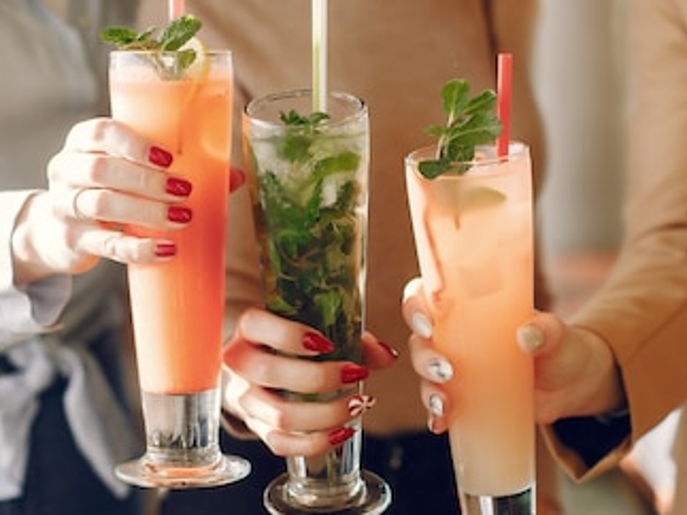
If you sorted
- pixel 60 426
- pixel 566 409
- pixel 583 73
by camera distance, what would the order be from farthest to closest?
pixel 583 73, pixel 60 426, pixel 566 409

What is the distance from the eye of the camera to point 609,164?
9.34 ft

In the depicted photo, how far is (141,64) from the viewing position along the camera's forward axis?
860 mm

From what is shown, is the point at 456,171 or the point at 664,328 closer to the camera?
the point at 456,171

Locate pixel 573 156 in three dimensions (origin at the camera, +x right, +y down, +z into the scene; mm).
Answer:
(483, -212, 2957)

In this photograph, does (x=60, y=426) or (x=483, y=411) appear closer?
(x=483, y=411)

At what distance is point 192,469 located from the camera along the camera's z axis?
3.03 ft

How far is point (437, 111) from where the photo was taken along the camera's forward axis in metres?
1.14

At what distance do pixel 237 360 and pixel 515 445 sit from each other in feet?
0.64

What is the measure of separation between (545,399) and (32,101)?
49 centimetres

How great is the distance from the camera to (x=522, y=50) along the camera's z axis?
4.22ft

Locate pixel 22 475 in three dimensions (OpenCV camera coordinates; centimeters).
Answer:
(-28, 19, 122)

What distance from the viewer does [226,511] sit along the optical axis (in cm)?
119

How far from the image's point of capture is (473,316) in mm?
896

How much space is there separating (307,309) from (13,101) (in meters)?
0.41

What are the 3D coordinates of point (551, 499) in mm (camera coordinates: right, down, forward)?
(193, 224, 1300)

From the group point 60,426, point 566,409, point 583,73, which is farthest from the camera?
point 583,73

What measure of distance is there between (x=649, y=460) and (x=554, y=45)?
3.16ft

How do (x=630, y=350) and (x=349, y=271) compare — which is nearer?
(x=349, y=271)

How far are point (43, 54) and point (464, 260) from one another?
1.58 ft

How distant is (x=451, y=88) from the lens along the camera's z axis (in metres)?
0.92

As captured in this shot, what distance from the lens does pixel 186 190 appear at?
2.80ft

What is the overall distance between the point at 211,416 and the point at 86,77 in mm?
398
